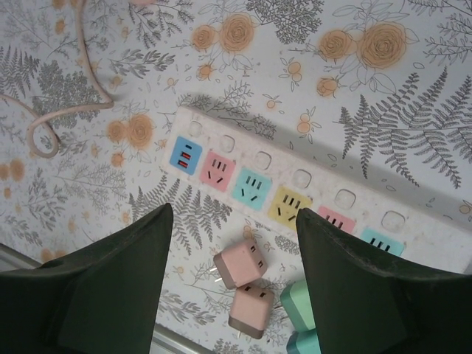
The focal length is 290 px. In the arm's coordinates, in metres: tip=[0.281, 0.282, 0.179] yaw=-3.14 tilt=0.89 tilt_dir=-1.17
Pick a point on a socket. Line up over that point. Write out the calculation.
Socket: pixel (295, 193)
Spot straight below the gripper: (298, 188)
Offset right in the image ≈ -0.003 m
Offset up in the image ≈ -0.005 m
Image right, in the arm's axes = (cos(yaw), sin(yaw)) = (cos(-3.14), sin(-3.14)) = (-1.000, -0.002)
Image up, in the arm's axes = (-sin(yaw), cos(yaw)) = (0.002, -1.000)
Move = offset right · image right + offset up · image up = -0.003 · (-1.000, -0.002) + (-0.005) · (0.002, -1.000) = (0.003, 0.005) m
Target = tip + move = (0.281, 0.282) + (0.003, 0.005) = (0.284, 0.287) m
Length of the move = √(0.003² + 0.005²) = 0.006 m
Lined up to begin with (within 0.02 m)? 0.006 < 0.02, so yes
